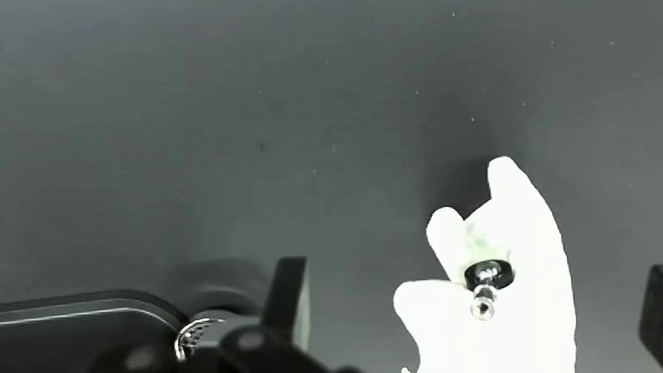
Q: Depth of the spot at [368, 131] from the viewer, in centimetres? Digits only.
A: 56.9
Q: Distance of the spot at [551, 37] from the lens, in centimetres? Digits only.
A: 52.0
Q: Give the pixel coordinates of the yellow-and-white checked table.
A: Can't see any yellow-and-white checked table
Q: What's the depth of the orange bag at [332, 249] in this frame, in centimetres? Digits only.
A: Not in the image
